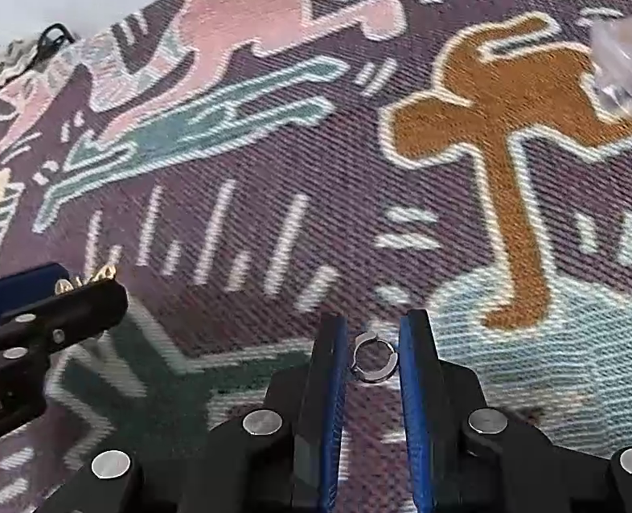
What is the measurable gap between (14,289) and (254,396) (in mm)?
111

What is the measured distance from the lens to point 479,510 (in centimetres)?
6.3

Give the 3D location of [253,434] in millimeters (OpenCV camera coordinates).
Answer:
(-10, 29, 77)

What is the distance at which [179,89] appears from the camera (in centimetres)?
33.2

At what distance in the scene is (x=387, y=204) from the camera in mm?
209

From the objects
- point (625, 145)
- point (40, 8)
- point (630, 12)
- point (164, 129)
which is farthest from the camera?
point (40, 8)

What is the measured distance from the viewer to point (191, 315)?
0.703ft

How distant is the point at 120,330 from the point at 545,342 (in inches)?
7.28

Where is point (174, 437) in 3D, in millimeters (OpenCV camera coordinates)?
(-57, 72, 183)

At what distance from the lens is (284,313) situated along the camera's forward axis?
19.8 centimetres

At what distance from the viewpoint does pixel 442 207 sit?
7.79 inches

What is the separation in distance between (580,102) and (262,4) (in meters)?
0.250

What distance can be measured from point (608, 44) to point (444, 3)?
140mm

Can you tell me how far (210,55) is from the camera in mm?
346

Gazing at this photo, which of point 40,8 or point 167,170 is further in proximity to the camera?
point 40,8

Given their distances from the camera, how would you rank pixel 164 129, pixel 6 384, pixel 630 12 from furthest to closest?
pixel 164 129 > pixel 630 12 > pixel 6 384

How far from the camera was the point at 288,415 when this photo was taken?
8.3cm

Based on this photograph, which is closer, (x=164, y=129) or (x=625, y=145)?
(x=625, y=145)

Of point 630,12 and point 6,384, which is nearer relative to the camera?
point 6,384

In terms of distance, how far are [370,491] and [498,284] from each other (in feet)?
0.280

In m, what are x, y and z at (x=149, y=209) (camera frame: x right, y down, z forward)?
(-0.093, -0.024, 0.266)

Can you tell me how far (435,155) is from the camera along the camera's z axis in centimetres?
21.4

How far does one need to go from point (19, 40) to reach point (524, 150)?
1952mm
